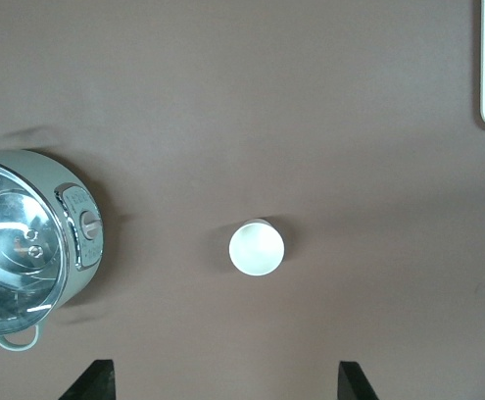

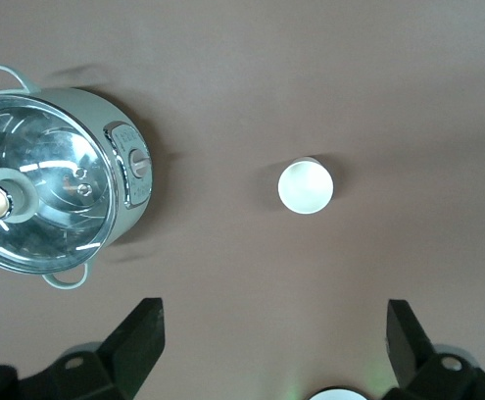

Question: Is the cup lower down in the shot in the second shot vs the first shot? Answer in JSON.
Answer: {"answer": "no"}

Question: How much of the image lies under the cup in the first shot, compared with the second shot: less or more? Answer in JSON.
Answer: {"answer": "less"}

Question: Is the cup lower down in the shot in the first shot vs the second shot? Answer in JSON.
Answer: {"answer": "yes"}

